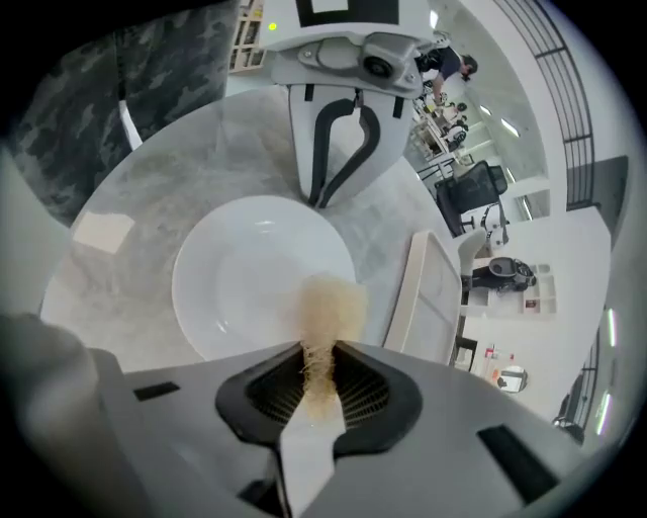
**So how far away from us is the plate in this picture (inches)? Roughly is fine. Tell me briefly.**
The plate sits about 4 in away.

